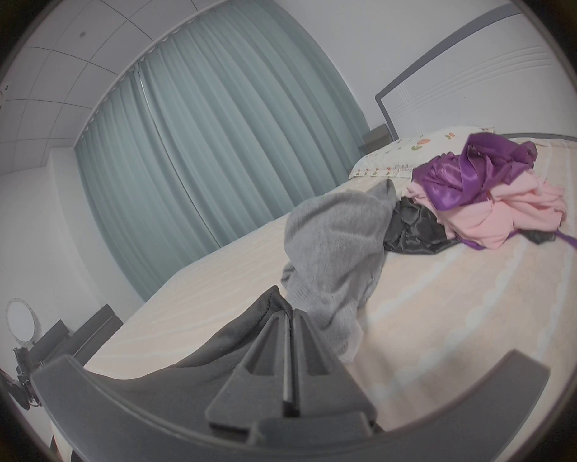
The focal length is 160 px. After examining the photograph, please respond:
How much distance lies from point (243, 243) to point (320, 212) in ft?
2.334

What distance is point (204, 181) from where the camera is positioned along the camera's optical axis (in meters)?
1.272

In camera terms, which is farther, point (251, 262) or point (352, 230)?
point (251, 262)

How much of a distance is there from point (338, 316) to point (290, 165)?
1.279 m

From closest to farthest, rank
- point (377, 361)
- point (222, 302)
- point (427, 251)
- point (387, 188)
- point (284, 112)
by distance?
point (377, 361) → point (427, 251) → point (387, 188) → point (222, 302) → point (284, 112)

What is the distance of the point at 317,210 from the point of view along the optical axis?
0.735 feet

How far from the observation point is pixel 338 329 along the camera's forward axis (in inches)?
4.71

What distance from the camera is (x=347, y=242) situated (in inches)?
7.27

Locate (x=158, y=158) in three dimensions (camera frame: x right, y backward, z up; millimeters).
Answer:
(-1229, -1185, 682)

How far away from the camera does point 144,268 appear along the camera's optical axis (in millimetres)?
1538

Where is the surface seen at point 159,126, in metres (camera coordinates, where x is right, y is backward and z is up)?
(-1.215, -1.088, 0.989)

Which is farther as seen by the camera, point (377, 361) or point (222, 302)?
point (222, 302)

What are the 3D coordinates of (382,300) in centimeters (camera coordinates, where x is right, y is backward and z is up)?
(11.2, -16.7, -8.3)

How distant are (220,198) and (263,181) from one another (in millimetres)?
404

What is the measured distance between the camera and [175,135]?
113.4 cm

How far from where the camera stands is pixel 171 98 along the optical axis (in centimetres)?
101.2

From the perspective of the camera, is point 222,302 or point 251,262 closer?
point 222,302

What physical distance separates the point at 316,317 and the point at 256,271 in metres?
0.317

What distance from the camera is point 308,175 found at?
4.203ft

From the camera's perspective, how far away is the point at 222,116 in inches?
43.74

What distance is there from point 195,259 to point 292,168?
1.266 meters

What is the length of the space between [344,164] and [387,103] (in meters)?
0.599

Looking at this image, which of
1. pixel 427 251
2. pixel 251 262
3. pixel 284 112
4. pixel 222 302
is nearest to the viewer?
pixel 427 251
